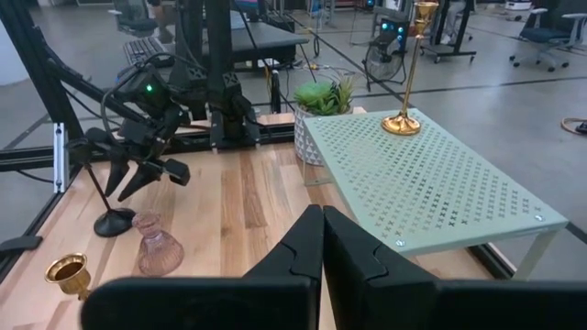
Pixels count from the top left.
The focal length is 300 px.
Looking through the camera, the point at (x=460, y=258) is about 47 cm away.
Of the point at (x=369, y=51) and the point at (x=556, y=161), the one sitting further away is the point at (x=369, y=51).
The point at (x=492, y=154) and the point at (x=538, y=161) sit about 30 cm from each other.
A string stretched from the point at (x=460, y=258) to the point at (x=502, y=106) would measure 313 cm.
